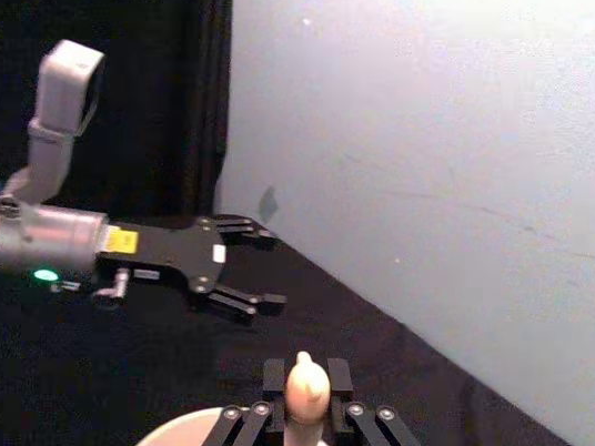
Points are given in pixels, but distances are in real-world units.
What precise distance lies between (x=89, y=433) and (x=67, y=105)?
0.827 ft

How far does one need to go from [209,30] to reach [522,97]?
2.186 ft

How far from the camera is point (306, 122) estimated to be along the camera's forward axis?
2.397ft

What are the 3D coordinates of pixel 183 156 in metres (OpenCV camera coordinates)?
(-0.250, -0.145, 0.956)

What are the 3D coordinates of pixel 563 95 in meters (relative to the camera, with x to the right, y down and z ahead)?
(0.241, -0.115, 0.403)

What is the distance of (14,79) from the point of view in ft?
2.484

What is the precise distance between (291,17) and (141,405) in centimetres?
64.3

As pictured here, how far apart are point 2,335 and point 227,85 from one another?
2.193 feet

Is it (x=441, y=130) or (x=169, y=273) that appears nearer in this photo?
(x=169, y=273)

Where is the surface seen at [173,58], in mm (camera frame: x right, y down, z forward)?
(-256, -340, 901)

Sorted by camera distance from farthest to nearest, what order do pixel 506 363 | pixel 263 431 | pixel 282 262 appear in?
pixel 282 262 > pixel 506 363 > pixel 263 431

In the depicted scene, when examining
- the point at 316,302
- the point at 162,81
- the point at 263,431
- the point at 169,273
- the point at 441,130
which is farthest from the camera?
the point at 162,81

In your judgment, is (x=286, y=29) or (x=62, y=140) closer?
(x=62, y=140)

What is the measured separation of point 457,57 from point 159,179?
2.236ft

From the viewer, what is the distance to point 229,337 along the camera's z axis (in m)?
0.488

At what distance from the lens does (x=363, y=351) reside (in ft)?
1.651

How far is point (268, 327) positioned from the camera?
52.1cm

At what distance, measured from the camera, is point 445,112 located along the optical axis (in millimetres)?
508

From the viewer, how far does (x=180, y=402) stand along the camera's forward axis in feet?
1.251

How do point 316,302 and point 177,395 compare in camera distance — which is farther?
point 316,302

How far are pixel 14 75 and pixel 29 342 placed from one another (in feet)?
1.807

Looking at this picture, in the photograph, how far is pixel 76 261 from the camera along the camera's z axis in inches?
12.57

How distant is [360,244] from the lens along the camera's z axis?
2.108ft
